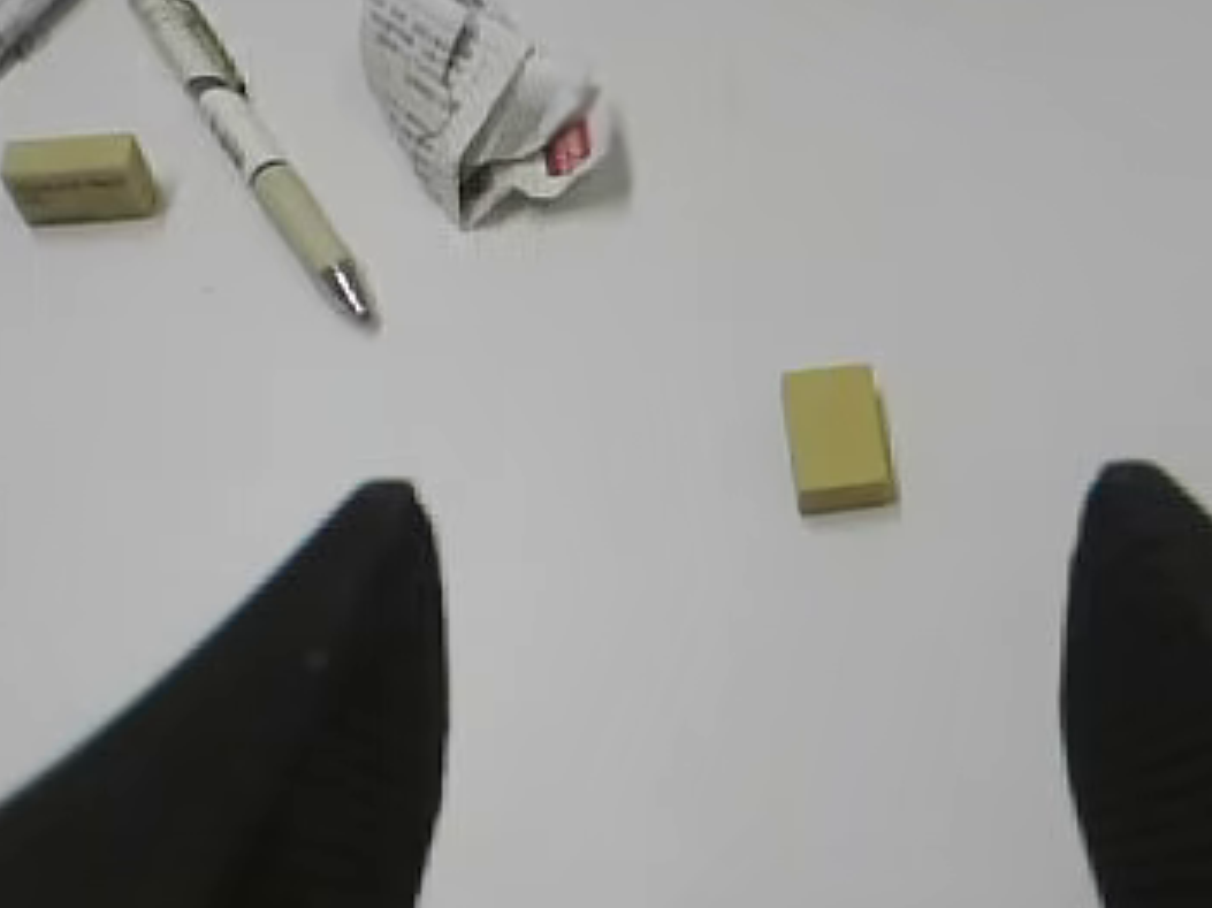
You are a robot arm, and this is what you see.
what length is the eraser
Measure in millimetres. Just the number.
34
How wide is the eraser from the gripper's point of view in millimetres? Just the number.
22
